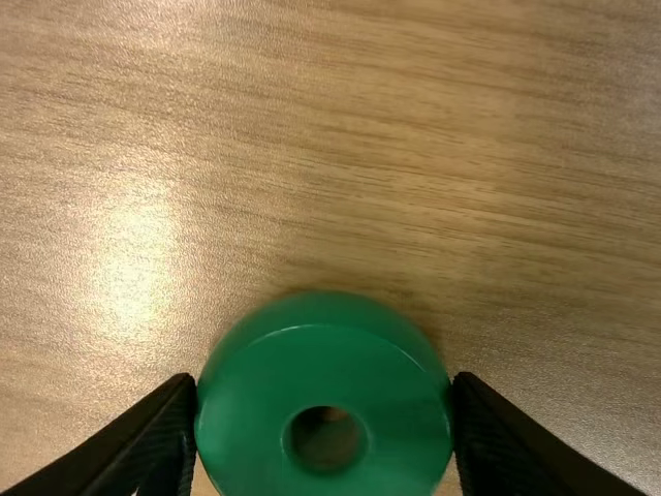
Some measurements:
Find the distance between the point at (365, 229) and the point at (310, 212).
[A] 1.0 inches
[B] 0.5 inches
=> [B] 0.5 inches
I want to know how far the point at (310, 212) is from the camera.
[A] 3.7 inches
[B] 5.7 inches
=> [A] 3.7 inches
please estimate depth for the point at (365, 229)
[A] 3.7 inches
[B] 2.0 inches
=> [A] 3.7 inches
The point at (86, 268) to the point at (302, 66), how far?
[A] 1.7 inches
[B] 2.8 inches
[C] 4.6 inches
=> [B] 2.8 inches
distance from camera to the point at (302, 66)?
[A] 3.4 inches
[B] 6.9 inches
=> [A] 3.4 inches
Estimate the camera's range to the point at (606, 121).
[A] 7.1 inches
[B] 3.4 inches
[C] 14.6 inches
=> [B] 3.4 inches
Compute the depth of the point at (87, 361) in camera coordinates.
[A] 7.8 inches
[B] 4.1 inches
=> [B] 4.1 inches
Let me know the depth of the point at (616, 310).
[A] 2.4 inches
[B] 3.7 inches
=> [B] 3.7 inches
